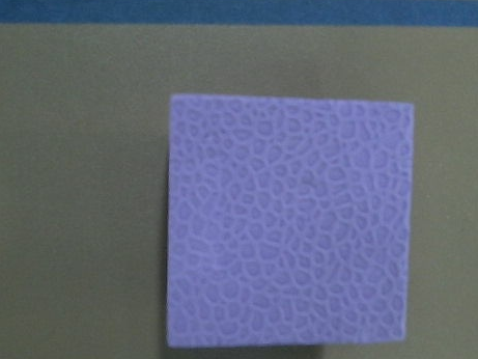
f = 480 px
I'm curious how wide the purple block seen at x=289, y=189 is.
roughly 2.4 inches
